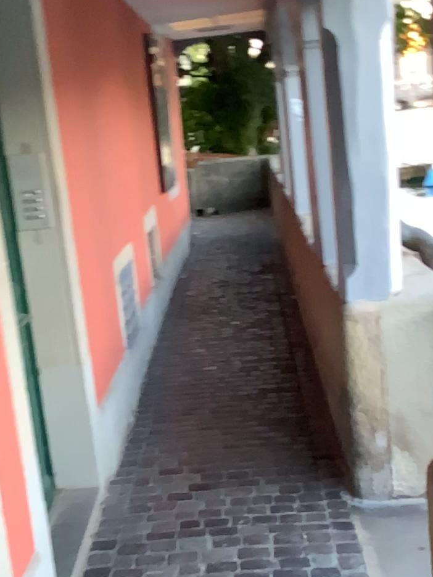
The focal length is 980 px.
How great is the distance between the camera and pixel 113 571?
3199 mm

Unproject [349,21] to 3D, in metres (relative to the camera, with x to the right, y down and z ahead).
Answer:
(0.44, -0.89, 3.38)

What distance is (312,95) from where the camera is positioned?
3502 millimetres

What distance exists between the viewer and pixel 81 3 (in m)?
4.19

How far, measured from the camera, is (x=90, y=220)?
13.8ft

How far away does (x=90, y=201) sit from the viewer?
13.9 ft

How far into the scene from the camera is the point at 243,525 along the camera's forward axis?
11.5ft

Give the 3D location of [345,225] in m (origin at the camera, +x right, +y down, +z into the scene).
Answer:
(0.46, -0.22, 3.54)

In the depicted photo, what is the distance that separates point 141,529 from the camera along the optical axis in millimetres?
3525

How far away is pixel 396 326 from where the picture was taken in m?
3.61

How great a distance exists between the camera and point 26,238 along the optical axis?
352 centimetres
